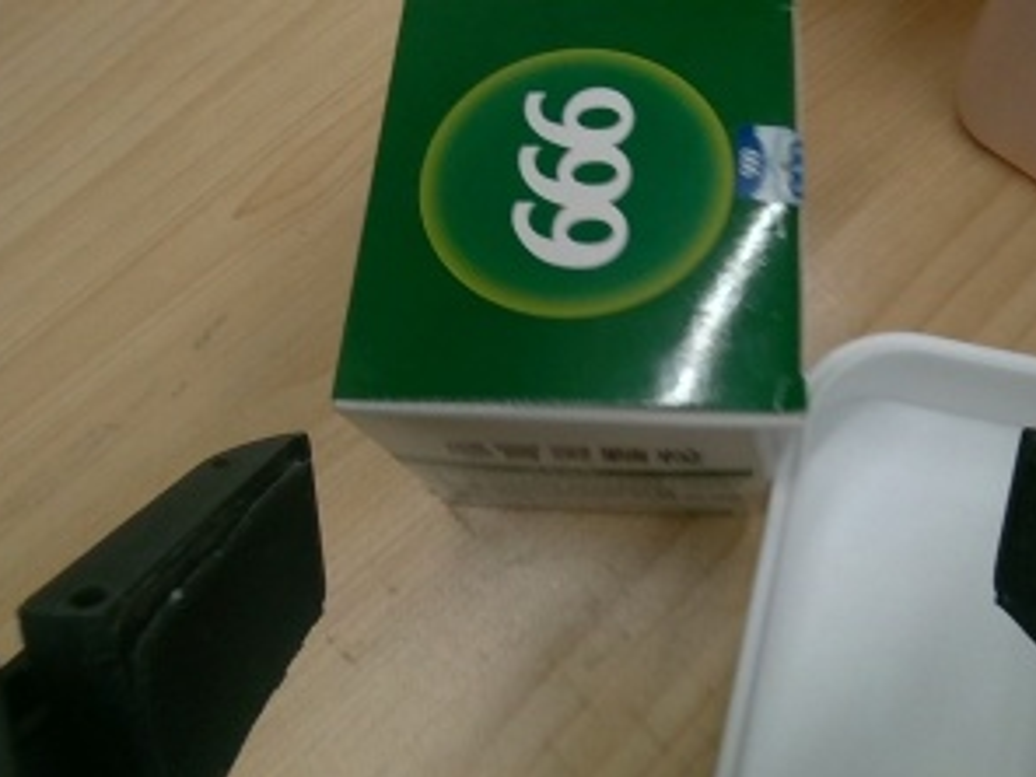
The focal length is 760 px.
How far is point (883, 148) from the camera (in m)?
0.214
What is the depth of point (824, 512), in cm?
18.5
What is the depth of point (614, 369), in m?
0.120
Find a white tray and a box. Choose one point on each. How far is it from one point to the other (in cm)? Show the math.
White tray: pixel (915, 729), depth ≈ 16.9 cm
Box: pixel (568, 369), depth ≈ 12.1 cm
Offset in the image plane ≈ 10.9 cm
Depth offset = 16.9 − 12.1 = 4.8 cm
Distance = √(offset in the image plane² + depth offset²) = √(10.9² + 4.8²) = 11.9 cm
